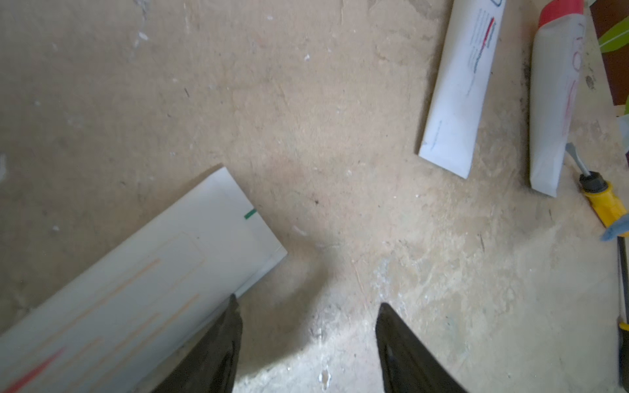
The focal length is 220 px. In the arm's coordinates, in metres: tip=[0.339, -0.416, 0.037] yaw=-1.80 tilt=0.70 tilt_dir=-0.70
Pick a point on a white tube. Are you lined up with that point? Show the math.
White tube: pixel (135, 290)
Going straight down, the gripper lands at: (298, 302)
Error right in the image: about -0.070 m
Error up in the image: about 0.012 m
Image right, in the arm's axes = (cos(yaw), sin(yaw)) = (cos(-1.80), sin(-1.80)) = (-0.227, -0.974)
Image up, in the arm's axes = (-sin(yaw), cos(yaw)) = (0.974, -0.227)
Move = error right * image right + error up * image up = -0.070 * (-0.227, -0.974) + 0.012 * (0.974, -0.227) = (0.028, 0.065) m
Target = tip + move = (0.339, -0.416) + (0.028, 0.065) = (0.367, -0.351) m
Length of the move = sqrt(0.028^2 + 0.065^2) = 0.071 m
Lined up (within 0.02 m)? 0.071 >= 0.02, so no
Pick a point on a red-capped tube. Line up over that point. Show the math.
Red-capped tube: pixel (555, 101)
Going straight down, the gripper lands at: (298, 302)
Error right in the image: about 0.219 m
Error up in the image: about 0.134 m
Image right, in the arm's axes = (cos(yaw), sin(yaw)) = (cos(-1.80), sin(-1.80)) = (-0.227, -0.974)
Image up, in the arm's axes = (-sin(yaw), cos(yaw)) = (0.974, -0.227)
Move = error right * image right + error up * image up = 0.219 * (-0.227, -0.974) + 0.134 * (0.974, -0.227) = (0.081, -0.244) m
Target = tip + move = (0.339, -0.416) + (0.081, -0.244) = (0.420, -0.660) m
Length of the move = sqrt(0.081^2 + (-0.244)^2) = 0.257 m
Lined up already (within 0.02 m)? 0.257 >= 0.02, so no
